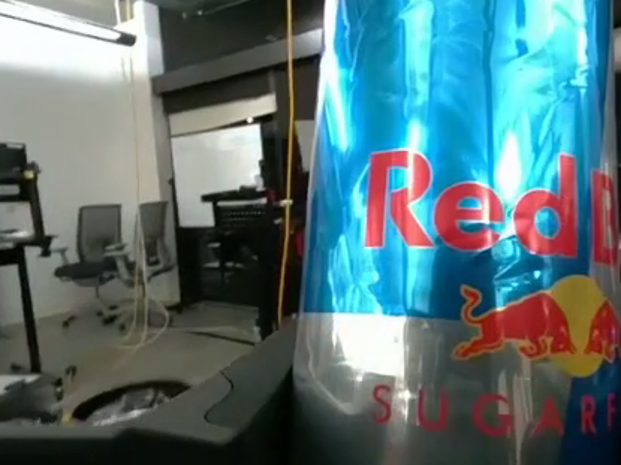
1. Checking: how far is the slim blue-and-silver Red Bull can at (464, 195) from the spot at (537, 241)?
0.5 in
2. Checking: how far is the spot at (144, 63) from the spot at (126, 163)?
34.5 in
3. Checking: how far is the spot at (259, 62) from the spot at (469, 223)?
161.5 in
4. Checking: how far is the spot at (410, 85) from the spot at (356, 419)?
1.9 in
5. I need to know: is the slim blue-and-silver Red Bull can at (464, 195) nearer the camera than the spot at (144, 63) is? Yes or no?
yes
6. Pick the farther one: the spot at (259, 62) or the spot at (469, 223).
the spot at (259, 62)
